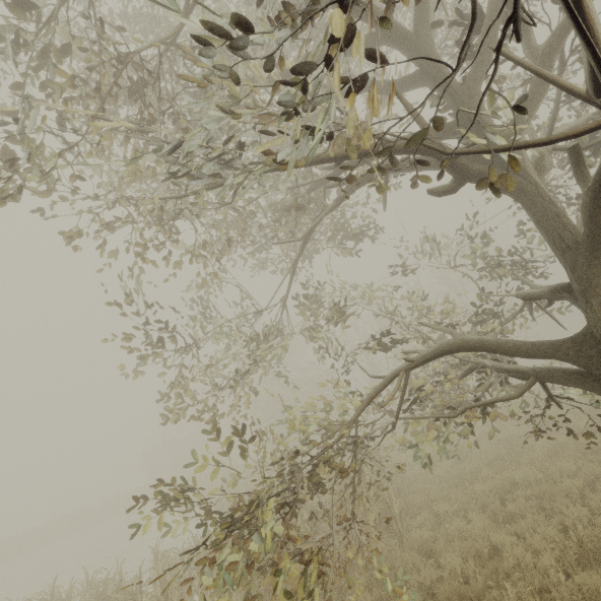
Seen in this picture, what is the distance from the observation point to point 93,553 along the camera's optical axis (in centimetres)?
2217

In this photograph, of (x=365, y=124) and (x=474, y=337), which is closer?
(x=365, y=124)

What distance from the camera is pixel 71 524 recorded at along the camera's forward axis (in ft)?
105

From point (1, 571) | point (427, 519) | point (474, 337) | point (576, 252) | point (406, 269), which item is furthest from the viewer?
point (1, 571)

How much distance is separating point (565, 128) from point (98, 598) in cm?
1255

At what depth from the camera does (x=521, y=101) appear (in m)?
3.10

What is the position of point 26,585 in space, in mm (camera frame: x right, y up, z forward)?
(-16355, -17035, 20113)

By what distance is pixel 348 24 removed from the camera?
1.47 m

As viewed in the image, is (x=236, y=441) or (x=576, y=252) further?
(x=236, y=441)

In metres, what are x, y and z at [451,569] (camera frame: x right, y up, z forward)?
(2.95, -5.23, 6.35)

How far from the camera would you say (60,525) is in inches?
1215

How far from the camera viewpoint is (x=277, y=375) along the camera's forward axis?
31.2 feet

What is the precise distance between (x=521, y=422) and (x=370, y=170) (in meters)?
15.4

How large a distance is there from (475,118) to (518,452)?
12286 millimetres

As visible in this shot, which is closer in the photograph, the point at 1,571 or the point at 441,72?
the point at 441,72

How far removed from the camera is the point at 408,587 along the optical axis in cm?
647

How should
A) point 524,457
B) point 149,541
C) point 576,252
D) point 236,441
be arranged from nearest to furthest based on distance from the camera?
point 576,252
point 524,457
point 149,541
point 236,441

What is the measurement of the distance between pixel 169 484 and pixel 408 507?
772 centimetres

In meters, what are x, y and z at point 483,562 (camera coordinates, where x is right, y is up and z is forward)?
(3.57, -5.10, 6.32)

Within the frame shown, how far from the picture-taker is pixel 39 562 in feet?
81.5

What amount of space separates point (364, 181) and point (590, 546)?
7043mm

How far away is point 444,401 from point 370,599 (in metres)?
3.87
